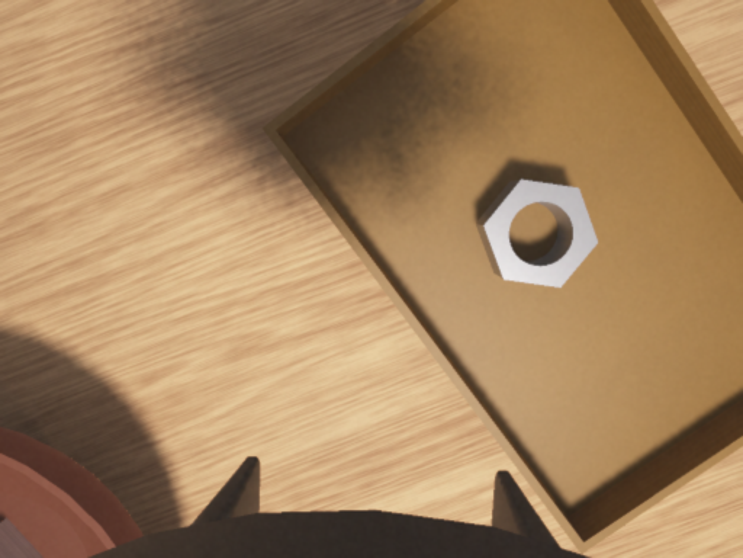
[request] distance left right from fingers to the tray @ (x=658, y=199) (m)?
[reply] right 0.113 meters
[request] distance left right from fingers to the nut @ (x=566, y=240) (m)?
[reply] right 0.072 meters
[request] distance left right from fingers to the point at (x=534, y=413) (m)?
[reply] right 0.066 meters
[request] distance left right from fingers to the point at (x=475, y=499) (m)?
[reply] right 0.041 meters
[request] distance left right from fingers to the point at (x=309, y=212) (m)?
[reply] left 0.031 meters
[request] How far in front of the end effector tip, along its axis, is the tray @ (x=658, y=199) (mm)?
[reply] 140 millimeters
